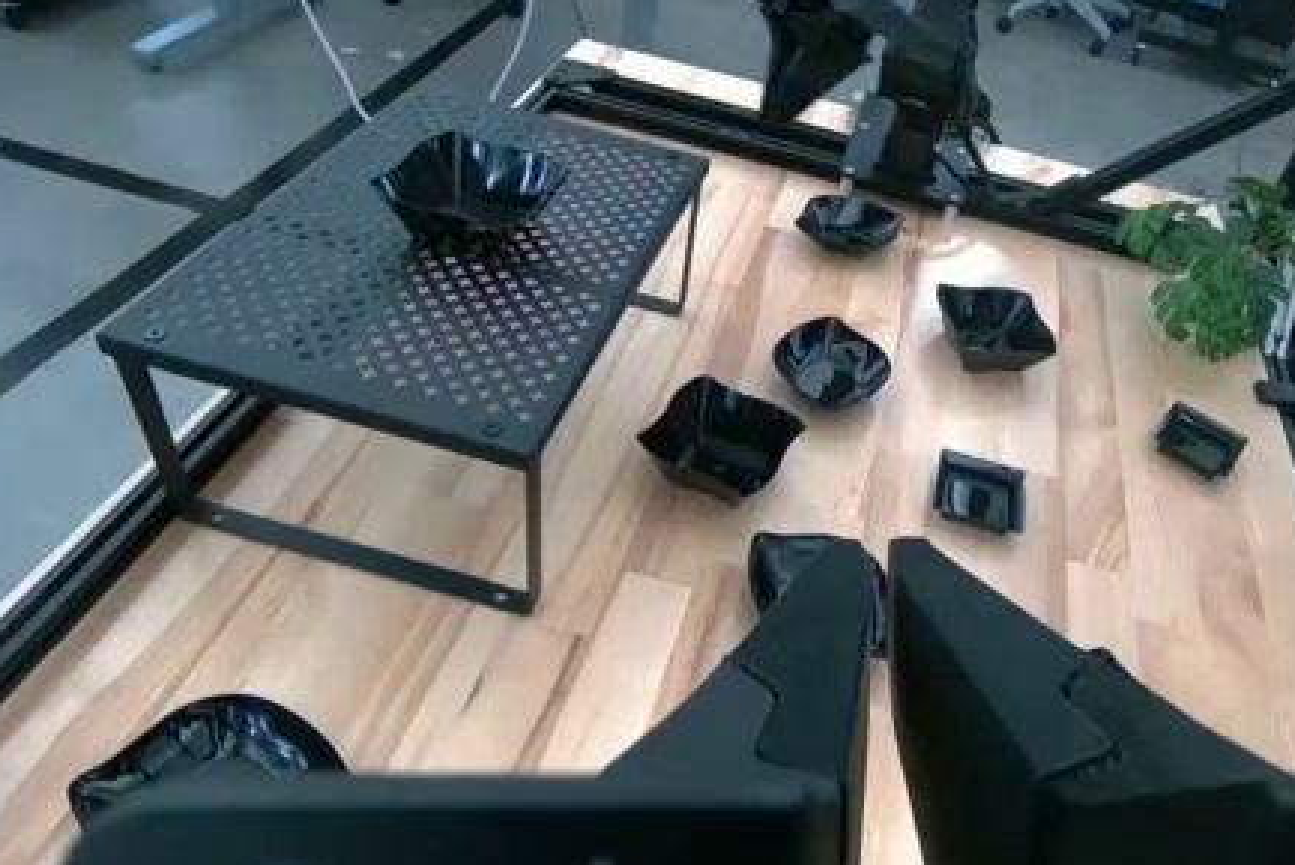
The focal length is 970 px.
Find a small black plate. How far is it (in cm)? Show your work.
Location: (976, 486)
Endpoints: (937, 481), (1024, 505)
Apparent span = √((1024 − 937)² + (505 − 481)²) = 90 px
Physical span ≈ 6.1 cm
Distance = focal length × physical span ÷ apparent span = 970 × 6.1 ÷ 90 = 65.7 cm
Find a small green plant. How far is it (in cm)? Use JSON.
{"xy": [1242, 258], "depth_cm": 81.5}
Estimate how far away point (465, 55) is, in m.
2.778
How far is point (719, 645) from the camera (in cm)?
54.5
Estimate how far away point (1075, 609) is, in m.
0.617
